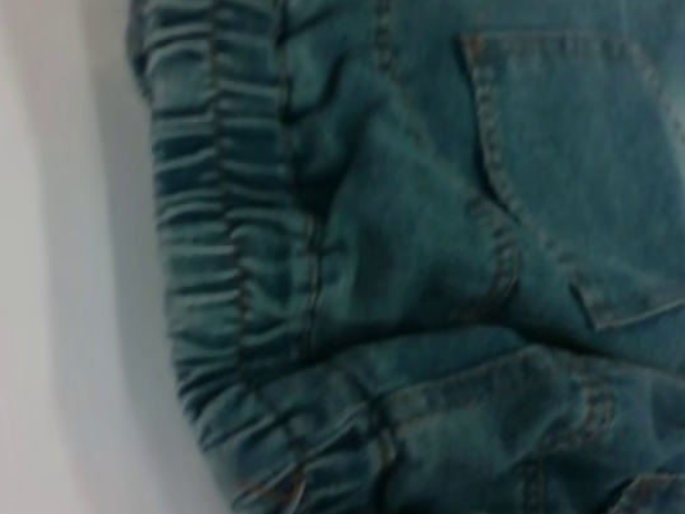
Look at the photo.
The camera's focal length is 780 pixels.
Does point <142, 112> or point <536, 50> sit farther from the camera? Point <536, 50>
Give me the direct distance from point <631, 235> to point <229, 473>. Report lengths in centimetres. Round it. 20 cm
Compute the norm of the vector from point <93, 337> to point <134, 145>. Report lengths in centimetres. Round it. 5 cm
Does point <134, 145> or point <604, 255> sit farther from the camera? Point <604, 255>
